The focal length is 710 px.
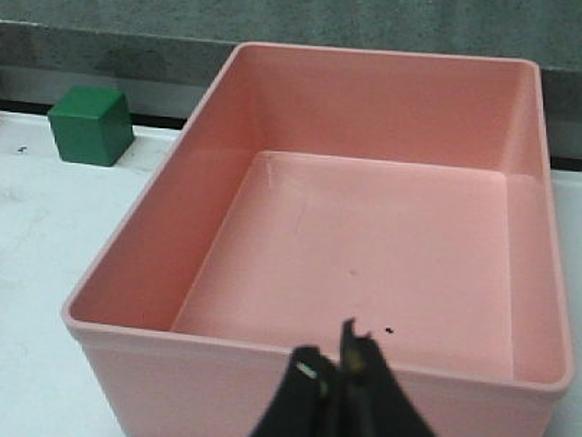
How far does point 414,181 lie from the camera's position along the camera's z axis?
0.582 m

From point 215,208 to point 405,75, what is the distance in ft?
0.596

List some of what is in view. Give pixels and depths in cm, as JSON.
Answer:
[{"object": "pink bin", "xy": [213, 390], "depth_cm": 35.2}]

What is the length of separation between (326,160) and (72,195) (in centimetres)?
21.1

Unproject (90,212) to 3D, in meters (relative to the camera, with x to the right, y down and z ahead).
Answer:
(-0.158, -0.005, 0.570)

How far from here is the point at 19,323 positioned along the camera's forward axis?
0.484m

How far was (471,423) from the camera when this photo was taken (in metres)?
0.326

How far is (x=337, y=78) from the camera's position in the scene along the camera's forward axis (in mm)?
567

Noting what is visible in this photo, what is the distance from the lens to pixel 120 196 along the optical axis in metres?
0.585

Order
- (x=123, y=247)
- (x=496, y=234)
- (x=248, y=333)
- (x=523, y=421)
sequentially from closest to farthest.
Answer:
(x=523, y=421)
(x=123, y=247)
(x=248, y=333)
(x=496, y=234)

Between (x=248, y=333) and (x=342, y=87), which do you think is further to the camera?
(x=342, y=87)

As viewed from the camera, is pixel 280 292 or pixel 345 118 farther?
pixel 345 118

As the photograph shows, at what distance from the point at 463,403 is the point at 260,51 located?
0.345 meters

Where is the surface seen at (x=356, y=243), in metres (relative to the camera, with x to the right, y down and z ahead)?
(0.049, 0.018, 0.525)

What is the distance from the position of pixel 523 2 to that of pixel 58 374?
1.631 feet

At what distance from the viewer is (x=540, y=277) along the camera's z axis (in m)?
0.386

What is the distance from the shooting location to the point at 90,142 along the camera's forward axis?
2.009ft

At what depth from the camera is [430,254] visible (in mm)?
512
